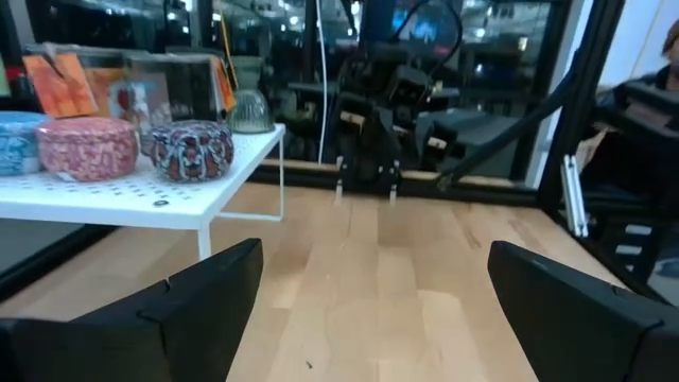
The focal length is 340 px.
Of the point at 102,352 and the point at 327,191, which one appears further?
the point at 327,191

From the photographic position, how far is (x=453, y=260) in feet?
1.605

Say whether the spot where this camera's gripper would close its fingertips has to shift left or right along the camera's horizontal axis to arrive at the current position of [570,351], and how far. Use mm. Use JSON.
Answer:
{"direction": "right", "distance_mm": 39}

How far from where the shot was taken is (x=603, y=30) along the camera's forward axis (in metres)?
0.573

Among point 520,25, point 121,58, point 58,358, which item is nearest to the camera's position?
point 58,358

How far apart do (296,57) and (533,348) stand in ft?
7.294

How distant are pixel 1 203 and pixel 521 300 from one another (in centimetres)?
29.8

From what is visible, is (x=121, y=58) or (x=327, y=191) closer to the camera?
(x=121, y=58)

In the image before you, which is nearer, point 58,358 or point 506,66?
point 58,358

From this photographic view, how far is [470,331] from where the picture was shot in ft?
1.179

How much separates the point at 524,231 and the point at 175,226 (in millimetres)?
566

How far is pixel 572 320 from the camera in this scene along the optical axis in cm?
7.3

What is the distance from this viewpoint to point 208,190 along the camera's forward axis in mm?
259

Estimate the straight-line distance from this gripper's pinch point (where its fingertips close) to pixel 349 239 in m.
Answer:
0.421

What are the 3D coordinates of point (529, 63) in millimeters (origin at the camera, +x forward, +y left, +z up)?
(2229, -1226, 863)

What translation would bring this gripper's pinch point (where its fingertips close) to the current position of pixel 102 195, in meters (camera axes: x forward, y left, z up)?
(0.127, 0.177, 0.019)

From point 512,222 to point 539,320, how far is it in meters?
0.608

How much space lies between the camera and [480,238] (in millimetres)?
559

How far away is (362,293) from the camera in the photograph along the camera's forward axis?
40.7cm

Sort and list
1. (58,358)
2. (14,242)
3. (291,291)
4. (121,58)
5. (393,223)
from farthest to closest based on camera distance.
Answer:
(393,223) → (14,242) → (291,291) → (121,58) → (58,358)

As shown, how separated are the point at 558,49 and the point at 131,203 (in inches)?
105.11

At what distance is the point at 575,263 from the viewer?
505mm

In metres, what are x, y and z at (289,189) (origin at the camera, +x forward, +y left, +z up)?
(0.704, 0.109, 0.011)

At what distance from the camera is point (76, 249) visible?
0.441 m

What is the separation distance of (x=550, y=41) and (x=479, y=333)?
96.99 inches

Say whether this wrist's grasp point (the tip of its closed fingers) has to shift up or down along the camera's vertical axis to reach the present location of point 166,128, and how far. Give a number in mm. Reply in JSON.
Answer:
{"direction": "up", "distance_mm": 69}

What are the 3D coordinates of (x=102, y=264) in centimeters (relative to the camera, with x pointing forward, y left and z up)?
(41.9, 29.6, -8.6)
